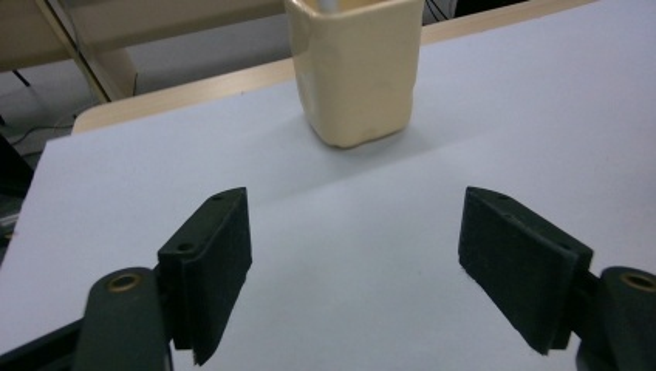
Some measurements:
1. Give me the range from the camera to the cup @ (356, 70). (in cm) Reply in plain English.
In camera coordinates, the cup @ (356, 70) has a depth of 22.9 cm.
2. What's the camera's distance to the point at (310, 197)? (in cm) Reply in plain English.
The depth at the point at (310, 197) is 25.5 cm.
3. how far between the cup @ (356, 70) and the point at (105, 68)
(in cm) Reply in plain English.
From the cup @ (356, 70) to the point at (105, 68) it is 168.6 cm.
4. Which has the lower depth value, the point at (438, 81) or the point at (596, 116)? Reply in plain English.
For the point at (438, 81) versus the point at (596, 116), closer to the camera is the point at (596, 116).
5. what depth is the point at (454, 132) at
(in cm) Reply in plain English.
In camera coordinates, the point at (454, 132) has a depth of 29.4 cm.
6. Checking: how far is the point at (105, 68) from my camera right now? (in cm) Reply in plain English.
Seen from the camera, the point at (105, 68) lies at a depth of 149.7 cm.
